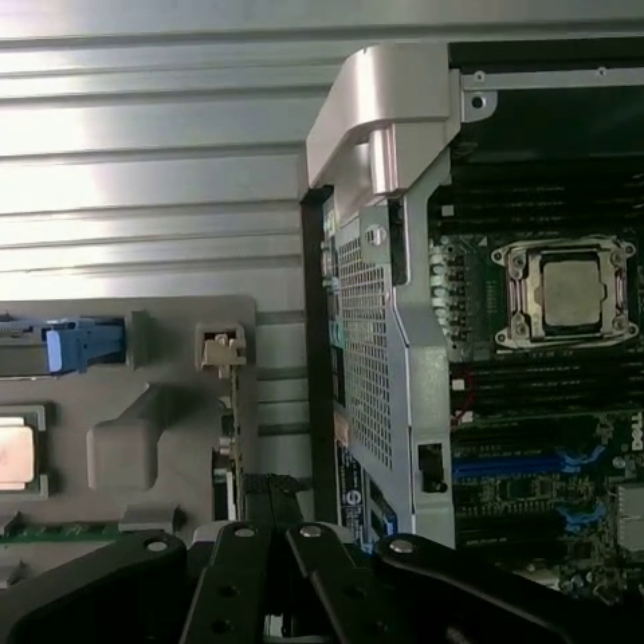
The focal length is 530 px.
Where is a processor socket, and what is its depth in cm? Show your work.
Location: (565, 282)
Endpoints: (509, 295), (626, 290)
Size in the image = sqrt((626 - 509)**2 + (295 - 290)**2) = 117 px
Actual size ~ 8.2 cm
Distance from the camera = focal length * actual size / size in the image = 530 * 8.2 / 117 = 37.1 cm
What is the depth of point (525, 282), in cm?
35.5
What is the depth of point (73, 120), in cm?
37.0
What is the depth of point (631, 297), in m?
0.362
